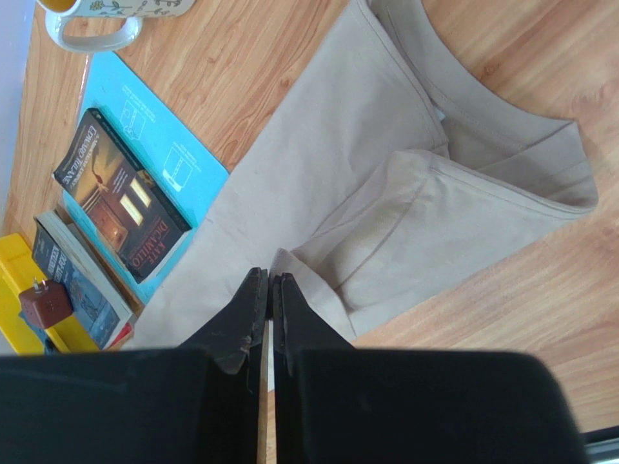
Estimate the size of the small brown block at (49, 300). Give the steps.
Physical span ≈ 7.9 cm
Opposite edges: (25, 320), (65, 288)
Span in the image = √((65 - 25)² + (320 - 288)²) = 51 px
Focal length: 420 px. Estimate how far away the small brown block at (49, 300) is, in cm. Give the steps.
Depth = focal length · physical span / span in the image = 420 · 7.9 / 51 = 65.1 cm
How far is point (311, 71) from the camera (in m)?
0.333
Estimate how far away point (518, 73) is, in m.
0.260
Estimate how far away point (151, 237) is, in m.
0.524
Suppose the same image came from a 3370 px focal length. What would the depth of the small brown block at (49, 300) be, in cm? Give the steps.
Depth = focal length · physical span / span in the image = 3370 · 7.9 / 51 = 522.0 cm
